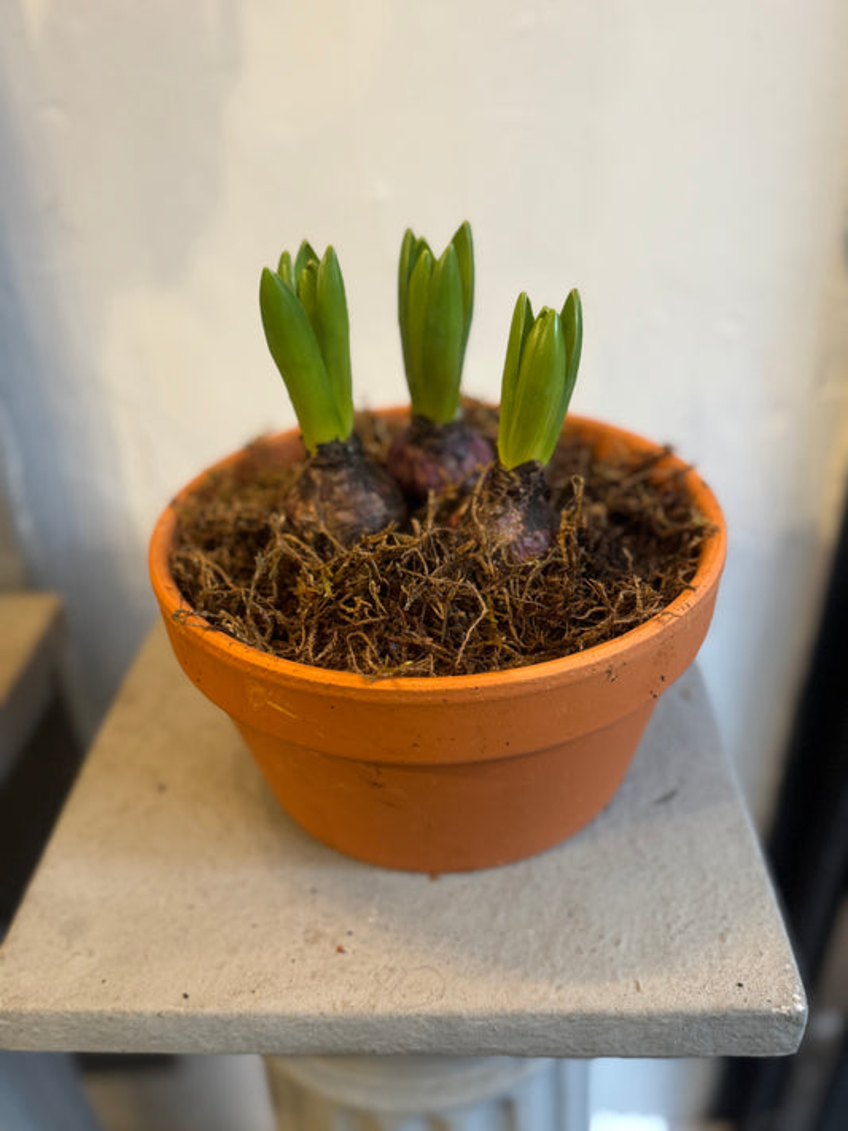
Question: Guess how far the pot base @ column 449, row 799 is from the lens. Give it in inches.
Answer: Approximately 16.9 in

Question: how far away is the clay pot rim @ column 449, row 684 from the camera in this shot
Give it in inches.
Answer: Approximately 15.3 in

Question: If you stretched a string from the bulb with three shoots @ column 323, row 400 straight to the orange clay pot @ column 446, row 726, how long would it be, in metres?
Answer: Approximately 0.133 m

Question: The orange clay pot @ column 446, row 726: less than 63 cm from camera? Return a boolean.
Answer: True

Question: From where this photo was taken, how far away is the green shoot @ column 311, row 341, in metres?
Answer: Approximately 0.426 m

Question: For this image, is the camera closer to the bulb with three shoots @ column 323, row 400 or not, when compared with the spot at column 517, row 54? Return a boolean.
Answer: True

